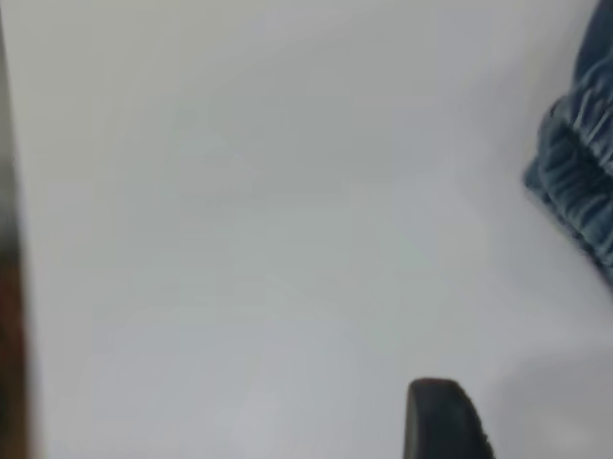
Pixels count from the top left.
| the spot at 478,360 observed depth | 40cm |
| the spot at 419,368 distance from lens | 41cm |
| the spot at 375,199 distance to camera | 43cm |
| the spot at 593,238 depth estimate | 39cm |
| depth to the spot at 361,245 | 43cm |
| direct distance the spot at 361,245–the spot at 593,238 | 11cm |
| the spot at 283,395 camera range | 44cm |
